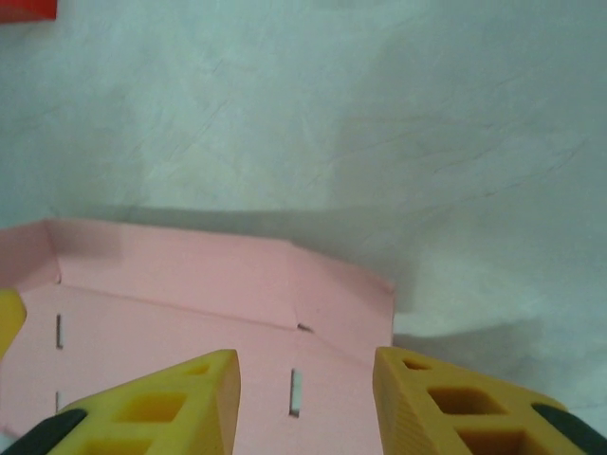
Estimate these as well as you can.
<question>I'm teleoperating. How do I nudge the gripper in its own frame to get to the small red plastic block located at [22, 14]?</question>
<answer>15.9 cm to the left, 8.9 cm up, 17.3 cm forward</answer>
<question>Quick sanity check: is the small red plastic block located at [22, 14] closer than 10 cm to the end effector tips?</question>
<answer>No</answer>
